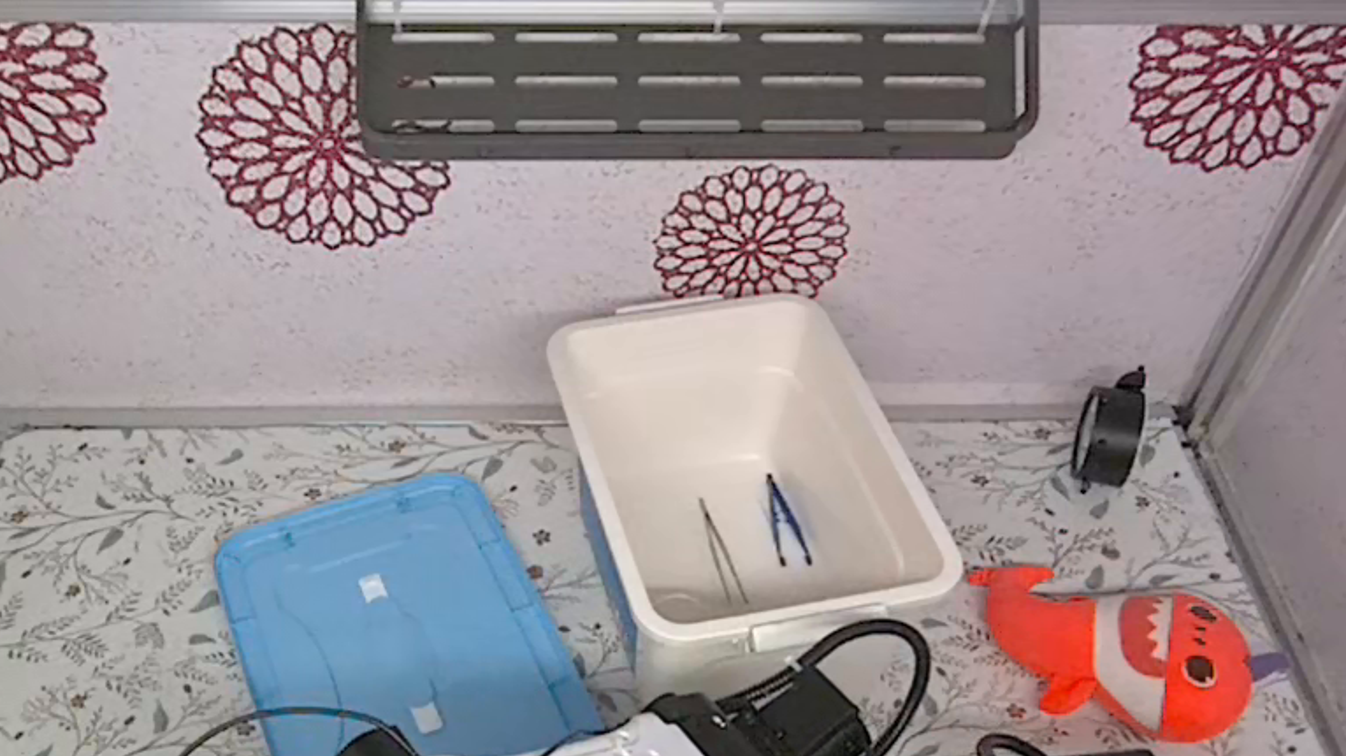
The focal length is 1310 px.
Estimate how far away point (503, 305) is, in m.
1.20
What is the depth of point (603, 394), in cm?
111.4
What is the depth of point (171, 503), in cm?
117.9
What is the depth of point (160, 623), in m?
1.09
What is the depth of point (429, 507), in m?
1.17
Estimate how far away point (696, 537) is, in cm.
114.7
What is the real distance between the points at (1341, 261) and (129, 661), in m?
1.06
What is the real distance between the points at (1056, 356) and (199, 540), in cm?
82.5
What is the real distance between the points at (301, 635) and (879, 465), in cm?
48.1
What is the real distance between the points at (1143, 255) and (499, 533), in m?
0.62
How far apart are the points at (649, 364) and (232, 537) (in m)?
0.39
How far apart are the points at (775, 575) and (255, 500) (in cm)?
46.6
